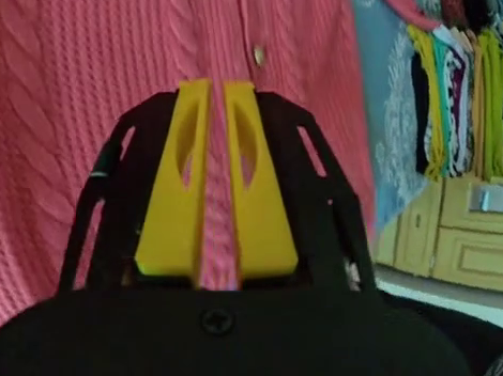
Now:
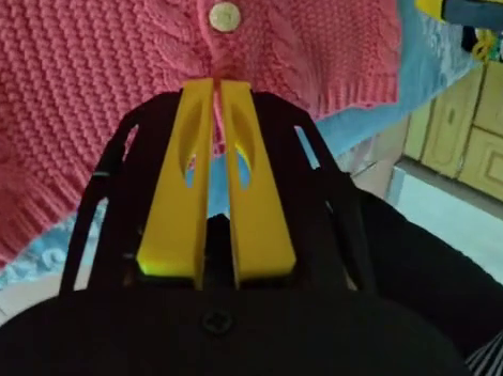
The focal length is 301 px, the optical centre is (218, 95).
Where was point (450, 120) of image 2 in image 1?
[417, 224]
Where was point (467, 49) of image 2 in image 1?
[420, 172]
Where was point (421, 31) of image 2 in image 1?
[378, 171]
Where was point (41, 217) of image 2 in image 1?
hidden
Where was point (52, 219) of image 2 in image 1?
hidden
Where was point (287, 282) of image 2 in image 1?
on the gripper
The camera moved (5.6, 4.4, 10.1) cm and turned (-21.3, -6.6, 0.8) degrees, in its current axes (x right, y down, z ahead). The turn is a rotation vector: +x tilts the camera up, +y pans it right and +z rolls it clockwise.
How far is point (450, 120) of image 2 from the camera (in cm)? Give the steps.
Same point in image 1: (417, 224)
Lens distortion: too large to triangulate
Depth by eye ≈ 143.6 cm
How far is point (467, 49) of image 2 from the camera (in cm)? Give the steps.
Same point in image 1: (420, 172)
Lens distortion: too large to triangulate
Depth by eye ≈ 48.0 cm
